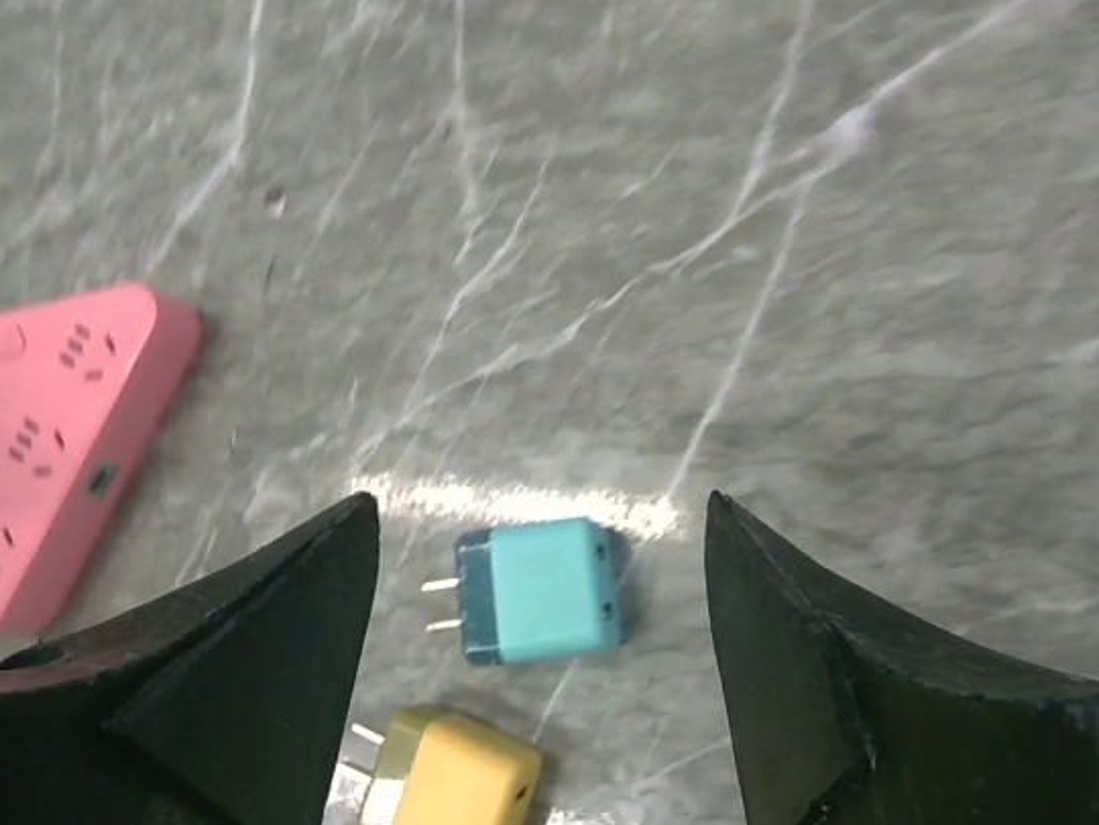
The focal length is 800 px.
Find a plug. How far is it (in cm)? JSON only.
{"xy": [534, 583], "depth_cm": 24.0}
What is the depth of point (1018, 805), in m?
0.052
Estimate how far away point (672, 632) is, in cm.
25.0
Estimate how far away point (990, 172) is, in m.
0.253
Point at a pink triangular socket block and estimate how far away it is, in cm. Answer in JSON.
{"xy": [31, 406], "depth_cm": 31.4}
